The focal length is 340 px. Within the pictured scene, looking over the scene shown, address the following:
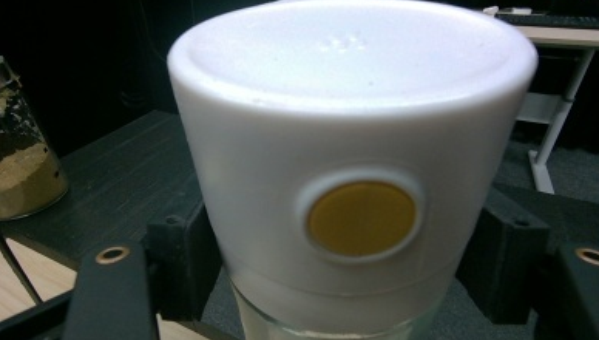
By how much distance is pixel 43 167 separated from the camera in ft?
0.84

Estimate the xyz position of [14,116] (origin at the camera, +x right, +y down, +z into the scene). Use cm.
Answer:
(-20.3, -3.8, 23.8)

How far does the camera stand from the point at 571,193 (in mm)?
1507

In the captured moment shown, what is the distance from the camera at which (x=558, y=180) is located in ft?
5.24

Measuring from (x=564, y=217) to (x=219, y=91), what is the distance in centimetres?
28.7

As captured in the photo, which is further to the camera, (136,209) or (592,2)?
(592,2)

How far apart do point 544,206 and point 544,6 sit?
5.237 ft

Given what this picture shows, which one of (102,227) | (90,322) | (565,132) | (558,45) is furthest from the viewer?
(565,132)

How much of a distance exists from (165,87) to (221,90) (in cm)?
162.4

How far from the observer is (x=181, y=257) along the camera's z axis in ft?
0.23

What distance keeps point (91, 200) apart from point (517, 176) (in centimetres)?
180.5

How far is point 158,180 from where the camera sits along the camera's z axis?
0.29 meters

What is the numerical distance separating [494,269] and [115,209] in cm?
25.9

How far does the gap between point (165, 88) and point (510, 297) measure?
163.4cm

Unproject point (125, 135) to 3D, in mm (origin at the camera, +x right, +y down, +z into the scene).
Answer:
(-188, -38, 362)

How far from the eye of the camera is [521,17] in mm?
1392

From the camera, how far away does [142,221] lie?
0.24 meters

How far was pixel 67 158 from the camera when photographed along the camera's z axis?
322 millimetres

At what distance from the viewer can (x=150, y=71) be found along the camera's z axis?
1.48 meters

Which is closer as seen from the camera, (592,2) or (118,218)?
(118,218)

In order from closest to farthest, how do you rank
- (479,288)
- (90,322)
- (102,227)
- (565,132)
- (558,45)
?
(90,322), (479,288), (102,227), (558,45), (565,132)

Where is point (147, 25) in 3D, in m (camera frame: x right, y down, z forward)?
(-0.628, -0.597, 1.369)

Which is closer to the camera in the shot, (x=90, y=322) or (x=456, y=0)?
(x=90, y=322)
